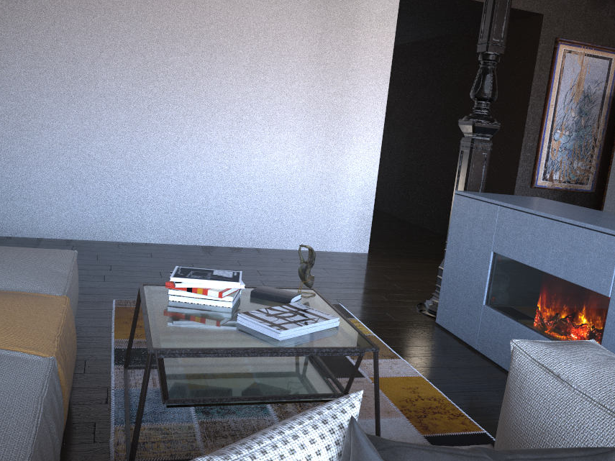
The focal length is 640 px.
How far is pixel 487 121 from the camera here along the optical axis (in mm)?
3935

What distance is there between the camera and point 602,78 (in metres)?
6.36

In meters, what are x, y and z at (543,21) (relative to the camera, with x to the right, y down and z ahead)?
(2.27, -2.00, 6.12)

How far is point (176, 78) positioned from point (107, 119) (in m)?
0.65

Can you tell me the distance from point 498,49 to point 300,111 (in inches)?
83.0

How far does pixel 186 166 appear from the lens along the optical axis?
5.43 metres

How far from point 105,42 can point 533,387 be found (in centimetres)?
458

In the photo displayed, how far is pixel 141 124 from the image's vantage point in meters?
5.27

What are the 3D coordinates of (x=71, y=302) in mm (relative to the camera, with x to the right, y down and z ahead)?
(-1016, 311, 2781)

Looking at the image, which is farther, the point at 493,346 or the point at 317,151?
the point at 317,151

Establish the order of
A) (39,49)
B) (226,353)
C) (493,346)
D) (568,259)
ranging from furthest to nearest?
(39,49)
(493,346)
(568,259)
(226,353)

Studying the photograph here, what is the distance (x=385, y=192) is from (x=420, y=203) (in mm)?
1188

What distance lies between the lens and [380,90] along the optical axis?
5785 mm

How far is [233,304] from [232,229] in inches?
126

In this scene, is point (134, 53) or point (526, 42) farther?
point (526, 42)

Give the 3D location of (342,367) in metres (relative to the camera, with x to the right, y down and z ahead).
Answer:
(0.17, 0.65, 3.03)

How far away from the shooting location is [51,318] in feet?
7.35

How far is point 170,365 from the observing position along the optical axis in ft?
7.76

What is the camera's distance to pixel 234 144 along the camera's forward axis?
551 cm

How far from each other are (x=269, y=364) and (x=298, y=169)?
134 inches

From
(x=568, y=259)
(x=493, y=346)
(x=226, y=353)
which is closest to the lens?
(x=226, y=353)

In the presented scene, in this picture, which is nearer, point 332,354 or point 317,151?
point 332,354

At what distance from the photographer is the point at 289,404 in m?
2.56
